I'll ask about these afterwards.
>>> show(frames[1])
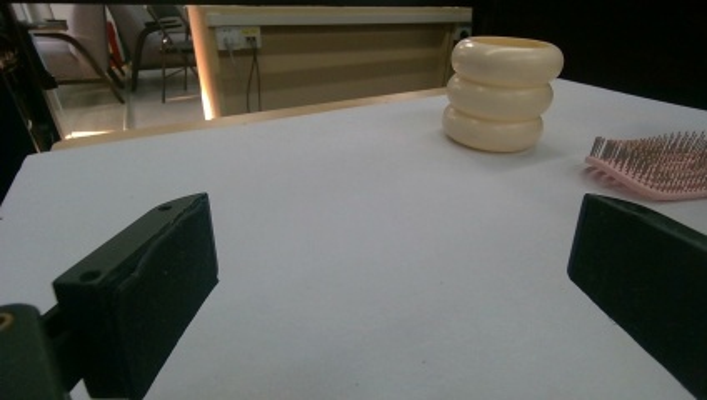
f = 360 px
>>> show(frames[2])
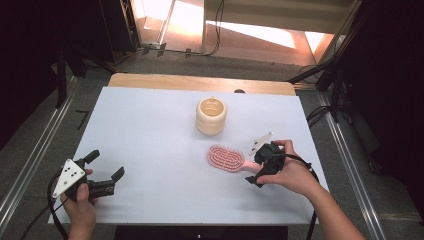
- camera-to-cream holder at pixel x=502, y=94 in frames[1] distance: 33.2 cm.
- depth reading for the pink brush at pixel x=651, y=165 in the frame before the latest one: 31.2 cm.
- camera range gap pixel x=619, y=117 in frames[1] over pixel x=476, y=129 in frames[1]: 11.8 cm.
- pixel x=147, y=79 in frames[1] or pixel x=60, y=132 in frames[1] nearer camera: Pixel x=60, y=132 in frames[1].
